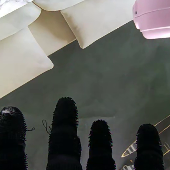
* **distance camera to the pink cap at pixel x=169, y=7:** 16 cm
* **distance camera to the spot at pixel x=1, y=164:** 9 cm
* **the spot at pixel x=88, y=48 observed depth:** 64 cm
